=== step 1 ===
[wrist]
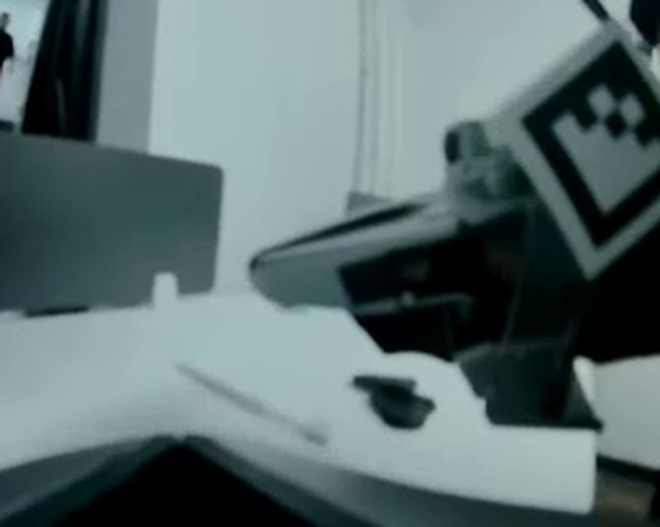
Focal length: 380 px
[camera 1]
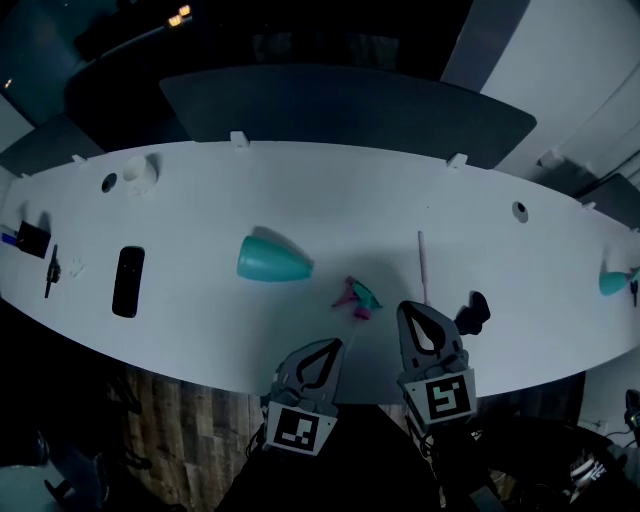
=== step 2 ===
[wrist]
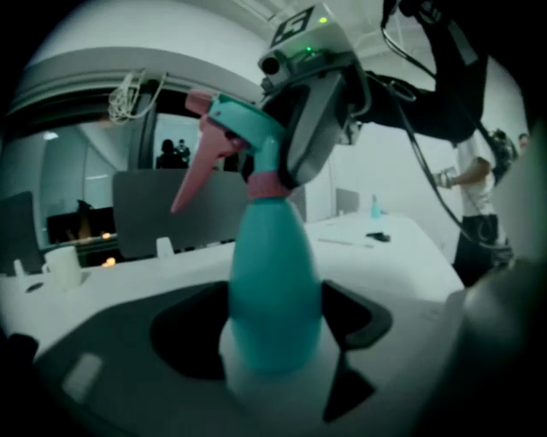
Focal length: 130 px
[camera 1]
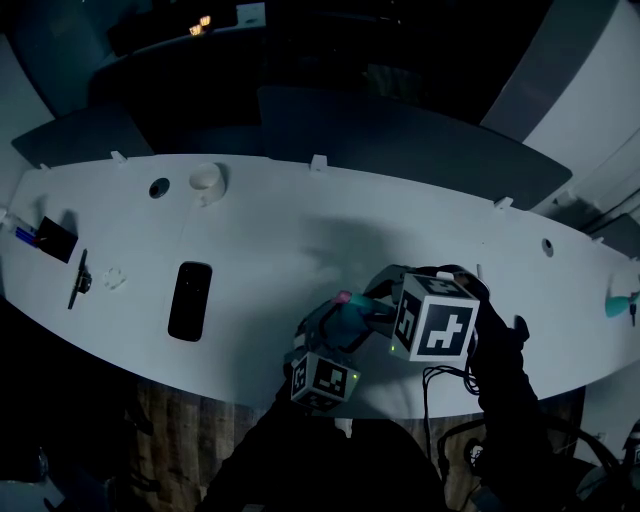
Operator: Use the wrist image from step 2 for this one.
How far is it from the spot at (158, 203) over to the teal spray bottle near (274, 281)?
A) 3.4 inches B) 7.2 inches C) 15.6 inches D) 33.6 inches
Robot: C) 15.6 inches
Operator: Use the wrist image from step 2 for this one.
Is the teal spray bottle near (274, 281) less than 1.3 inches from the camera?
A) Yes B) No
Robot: B) No
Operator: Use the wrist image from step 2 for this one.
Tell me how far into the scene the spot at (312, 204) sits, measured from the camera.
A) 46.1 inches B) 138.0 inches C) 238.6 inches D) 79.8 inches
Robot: A) 46.1 inches
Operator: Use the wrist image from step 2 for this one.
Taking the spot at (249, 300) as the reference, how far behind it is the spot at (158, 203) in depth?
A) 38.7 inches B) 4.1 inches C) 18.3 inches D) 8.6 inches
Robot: D) 8.6 inches
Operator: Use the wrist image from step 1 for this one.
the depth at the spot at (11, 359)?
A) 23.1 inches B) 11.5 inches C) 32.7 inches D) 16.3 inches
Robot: B) 11.5 inches
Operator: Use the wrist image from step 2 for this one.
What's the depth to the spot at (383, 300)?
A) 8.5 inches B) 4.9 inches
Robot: B) 4.9 inches
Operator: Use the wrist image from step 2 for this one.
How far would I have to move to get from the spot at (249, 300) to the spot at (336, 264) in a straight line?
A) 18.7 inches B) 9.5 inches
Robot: B) 9.5 inches
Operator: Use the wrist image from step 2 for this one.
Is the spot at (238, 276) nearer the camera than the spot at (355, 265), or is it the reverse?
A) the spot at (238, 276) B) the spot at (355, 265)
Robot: A) the spot at (238, 276)
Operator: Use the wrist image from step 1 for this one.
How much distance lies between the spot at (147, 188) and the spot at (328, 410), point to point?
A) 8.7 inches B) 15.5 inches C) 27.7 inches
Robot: B) 15.5 inches
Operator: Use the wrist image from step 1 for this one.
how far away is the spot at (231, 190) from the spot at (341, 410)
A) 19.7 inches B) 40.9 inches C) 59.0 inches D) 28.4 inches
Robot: D) 28.4 inches
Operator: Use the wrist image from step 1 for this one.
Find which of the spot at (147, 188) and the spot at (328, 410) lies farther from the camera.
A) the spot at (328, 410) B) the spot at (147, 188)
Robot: B) the spot at (147, 188)
